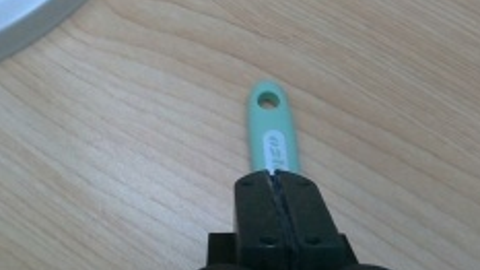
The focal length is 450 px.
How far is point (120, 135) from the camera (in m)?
0.15
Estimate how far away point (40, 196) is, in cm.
14.3
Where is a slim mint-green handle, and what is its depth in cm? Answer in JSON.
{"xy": [268, 116], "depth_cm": 15.1}
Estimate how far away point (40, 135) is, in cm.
15.1
